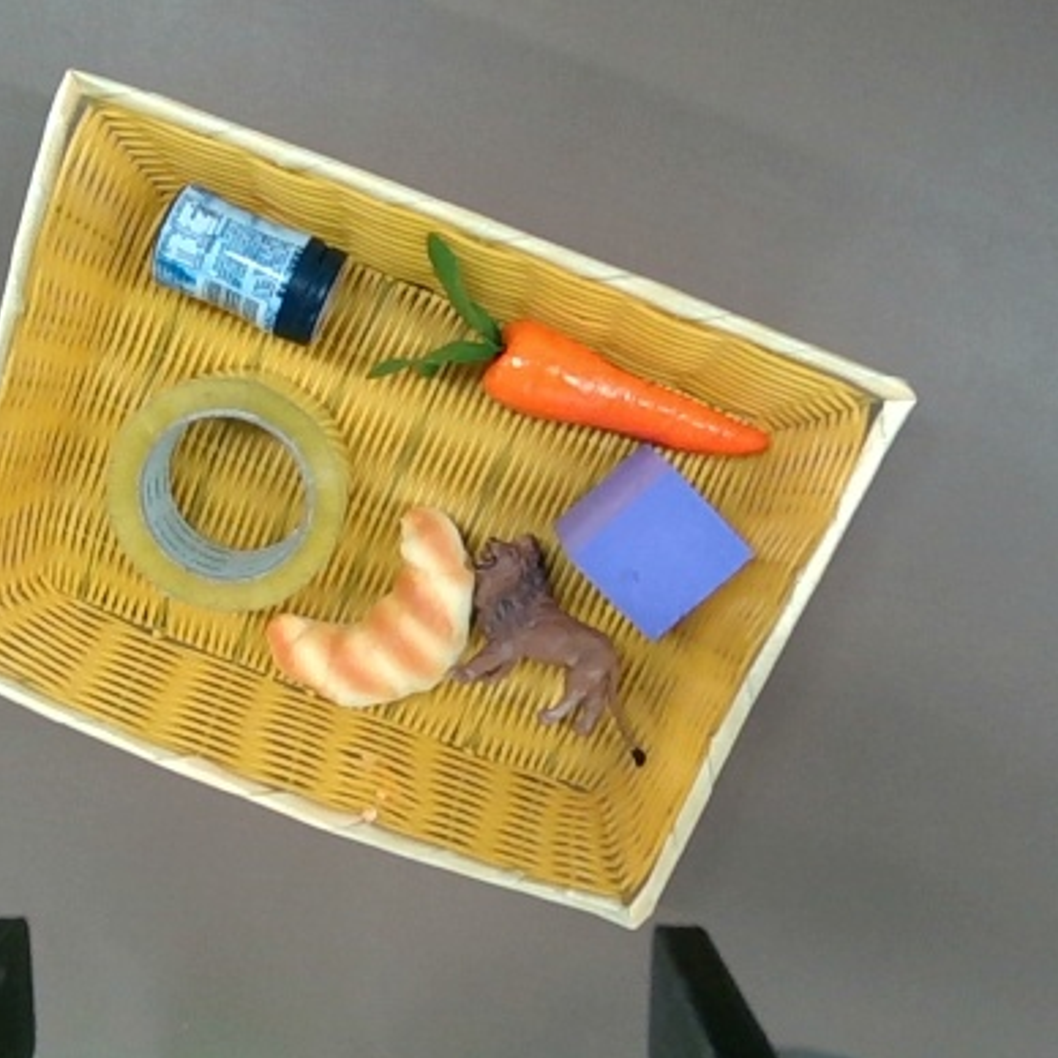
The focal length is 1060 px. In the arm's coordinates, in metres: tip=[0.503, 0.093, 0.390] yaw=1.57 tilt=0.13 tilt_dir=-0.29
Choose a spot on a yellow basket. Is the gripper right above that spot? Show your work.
Yellow basket: pixel (448, 778)
Where the gripper would land: (420, 501)
Offset right in the picture ≈ 0.014 m
Offset up in the picture ≈ -0.141 m
Picture right, in the arm's axes = (cos(yaw), sin(yaw)) = (cos(1.57), sin(1.57)) = (0.001, 1.000)
Picture up, in the arm's axes = (-sin(yaw), cos(yaw)) = (-1.000, 0.001)
Move = offset right * picture right + offset up * picture up = 0.014 * (0.001, 1.000) + (-0.141) * (-1.000, 0.001) = (0.141, 0.014) m
Target = tip + move = (0.503, 0.093) + (0.141, 0.014) = (0.644, 0.107) m
Length of the move = sqrt(0.141^2 + 0.014^2) = 0.142 m
Lined up (within 0.02 m)? 0.142 >= 0.02, so no
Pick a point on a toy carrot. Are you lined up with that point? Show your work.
Toy carrot: pixel (543, 372)
Where the gripper would land: (420, 501)
Offset right in the picture ≈ 0.059 m
Offset up in the picture ≈ 0.067 m
Picture right, in the arm's axes = (cos(yaw), sin(yaw)) = (cos(1.57), sin(1.57)) = (0.001, 1.000)
Picture up, in the arm's axes = (-sin(yaw), cos(yaw)) = (-1.000, 0.001)
Move = offset right * picture right + offset up * picture up = 0.059 * (0.001, 1.000) + 0.067 * (-1.000, 0.001) = (-0.067, 0.059) m
Target = tip + move = (0.503, 0.093) + (-0.067, 0.059) = (0.436, 0.152) m
Length of the move = sqrt((-0.067)^2 + 0.059^2) = 0.089 m
Lined up (within 0.02 m)? 0.089 >= 0.02, so no
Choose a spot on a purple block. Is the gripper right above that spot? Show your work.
Purple block: pixel (653, 546)
Where the gripper would land: (420, 501)
Offset right in the picture ≈ 0.106 m
Offset up in the picture ≈ -0.009 m
Picture right, in the arm's axes = (cos(yaw), sin(yaw)) = (cos(1.57), sin(1.57)) = (0.001, 1.000)
Picture up, in the arm's axes = (-sin(yaw), cos(yaw)) = (-1.000, 0.001)
Move = offset right * picture right + offset up * picture up = 0.106 * (0.001, 1.000) + (-0.009) * (-1.000, 0.001) = (0.009, 0.106) m
Target = tip + move = (0.503, 0.093) + (0.009, 0.106) = (0.512, 0.199) m
Length of the move = sqrt(0.009^2 + 0.106^2) = 0.106 m
Lined up (within 0.02 m)? 0.106 >= 0.02, so no
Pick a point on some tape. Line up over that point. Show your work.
Tape: pixel (205, 573)
Where the gripper would land: (420, 501)
Offset right in the picture ≈ -0.101 m
Offset up in the picture ≈ -0.026 m
Picture right, in the arm's axes = (cos(yaw), sin(yaw)) = (cos(1.57), sin(1.57)) = (0.001, 1.000)
Picture up, in the arm's axes = (-sin(yaw), cos(yaw)) = (-1.000, 0.001)
Move = offset right * picture right + offset up * picture up = -0.101 * (0.001, 1.000) + (-0.026) * (-1.000, 0.001) = (0.026, -0.101) m
Target = tip + move = (0.503, 0.093) + (0.026, -0.101) = (0.529, -0.008) m
Length of the move = sqrt(0.026^2 + (-0.101)^2) = 0.104 m
Lined up before moving (within 0.02 m)? 0.104 >= 0.02, so no
